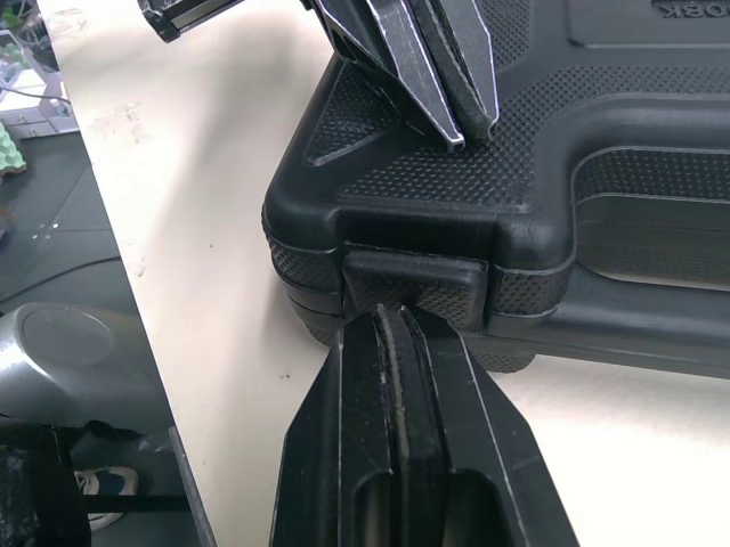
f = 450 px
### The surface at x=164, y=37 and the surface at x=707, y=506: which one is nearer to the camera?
the surface at x=707, y=506

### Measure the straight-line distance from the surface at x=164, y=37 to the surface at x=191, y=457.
12.9 centimetres

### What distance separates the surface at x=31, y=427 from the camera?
26.1 centimetres

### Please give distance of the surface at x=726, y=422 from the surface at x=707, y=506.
2.2 centimetres

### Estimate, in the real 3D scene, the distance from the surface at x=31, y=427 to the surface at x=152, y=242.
17.1 centimetres

